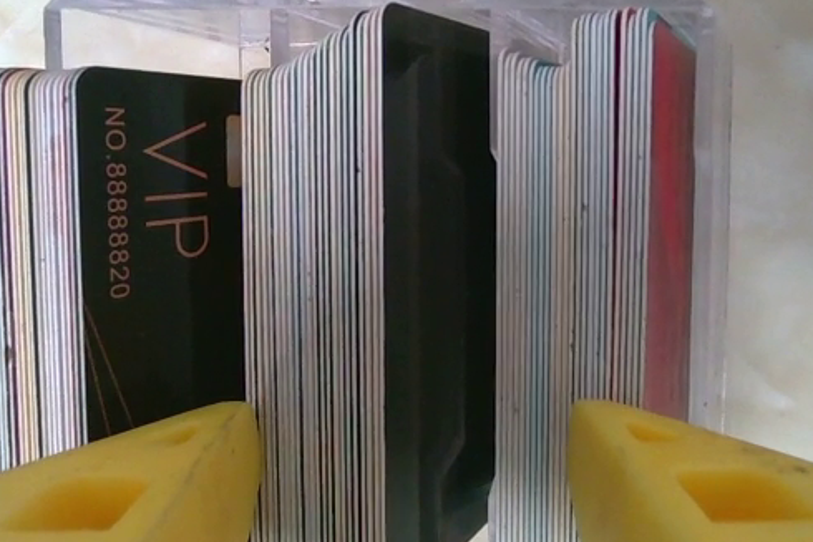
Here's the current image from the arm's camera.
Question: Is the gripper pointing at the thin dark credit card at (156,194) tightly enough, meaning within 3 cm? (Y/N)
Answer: N

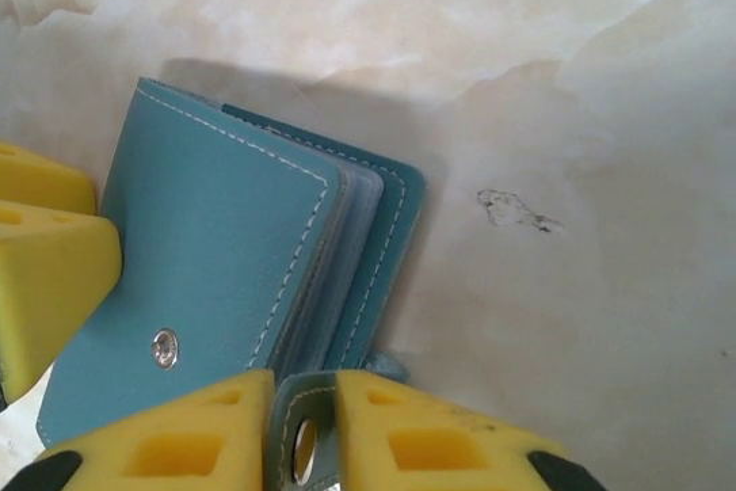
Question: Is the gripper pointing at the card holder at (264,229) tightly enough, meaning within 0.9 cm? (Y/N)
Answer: N

